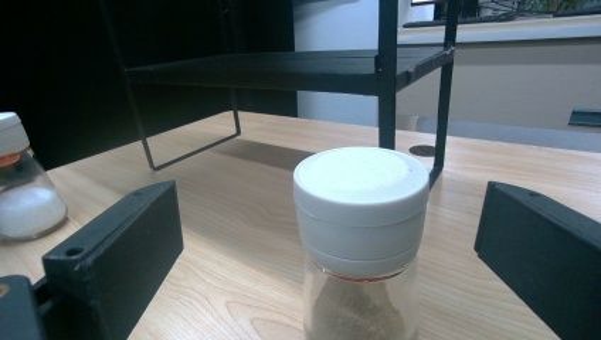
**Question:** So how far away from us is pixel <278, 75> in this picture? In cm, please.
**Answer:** about 29.2 centimeters

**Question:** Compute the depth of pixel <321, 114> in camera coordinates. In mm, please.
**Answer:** about 1927 millimeters

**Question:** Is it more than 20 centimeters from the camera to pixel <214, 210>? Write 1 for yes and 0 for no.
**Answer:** 1

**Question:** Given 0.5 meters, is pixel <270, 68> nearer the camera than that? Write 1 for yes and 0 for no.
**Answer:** 1

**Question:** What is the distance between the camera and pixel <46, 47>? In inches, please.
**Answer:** about 43.7 inches

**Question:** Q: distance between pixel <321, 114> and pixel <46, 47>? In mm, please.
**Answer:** about 1338 millimeters

